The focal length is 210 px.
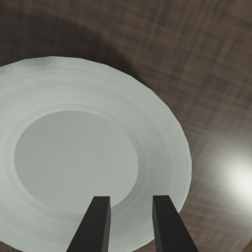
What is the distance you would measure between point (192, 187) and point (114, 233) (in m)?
0.076

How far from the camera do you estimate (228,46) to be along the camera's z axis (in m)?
0.127

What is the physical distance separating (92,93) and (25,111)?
0.152ft

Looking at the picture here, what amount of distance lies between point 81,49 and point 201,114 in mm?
92

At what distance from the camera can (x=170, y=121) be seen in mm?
125

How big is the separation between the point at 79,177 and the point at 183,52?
4.59 inches

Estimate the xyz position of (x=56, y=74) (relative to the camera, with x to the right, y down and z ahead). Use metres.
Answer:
(-0.039, -0.029, 0.117)

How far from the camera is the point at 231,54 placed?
129 mm

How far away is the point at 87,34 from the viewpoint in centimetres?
12.5

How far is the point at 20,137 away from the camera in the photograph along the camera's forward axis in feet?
0.483

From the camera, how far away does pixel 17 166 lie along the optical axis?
0.156 metres

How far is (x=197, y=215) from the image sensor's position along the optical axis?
18.3 cm

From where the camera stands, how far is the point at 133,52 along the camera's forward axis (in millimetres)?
129

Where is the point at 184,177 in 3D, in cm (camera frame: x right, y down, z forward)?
(4.1, 3.6, 14.2)

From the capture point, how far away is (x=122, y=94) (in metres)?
0.123

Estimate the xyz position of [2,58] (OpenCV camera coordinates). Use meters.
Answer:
(-0.076, -0.042, 0.130)
